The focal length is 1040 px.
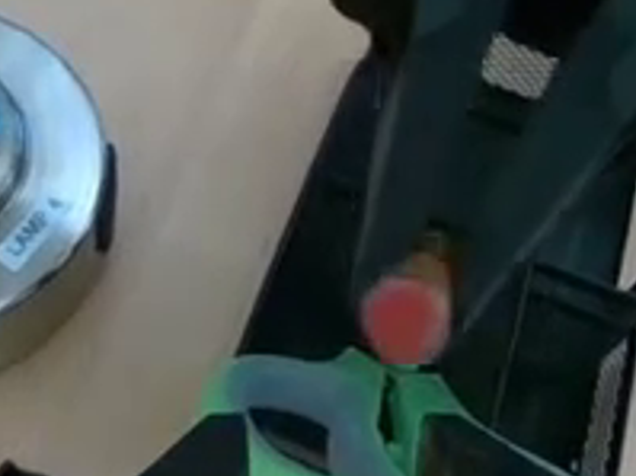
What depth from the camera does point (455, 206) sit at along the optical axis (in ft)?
0.48

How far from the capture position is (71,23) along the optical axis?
37.6 cm

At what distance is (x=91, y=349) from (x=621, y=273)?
18.0cm

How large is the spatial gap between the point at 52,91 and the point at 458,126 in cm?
19.1

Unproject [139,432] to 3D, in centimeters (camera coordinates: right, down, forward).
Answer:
(-5.3, 5.7, 29.6)

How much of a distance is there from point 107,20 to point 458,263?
0.27m

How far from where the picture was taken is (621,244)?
1.208ft

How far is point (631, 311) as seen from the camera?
306 mm

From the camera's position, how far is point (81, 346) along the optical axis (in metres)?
0.31

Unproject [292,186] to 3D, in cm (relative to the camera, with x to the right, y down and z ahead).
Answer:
(-1.0, -1.7, 35.7)

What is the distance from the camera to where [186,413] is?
30.3cm

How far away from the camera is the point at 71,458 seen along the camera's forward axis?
0.29m

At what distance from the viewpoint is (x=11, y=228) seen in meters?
0.28

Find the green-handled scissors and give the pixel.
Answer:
(318, 442)

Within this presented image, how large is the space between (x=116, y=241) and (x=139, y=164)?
3.2cm
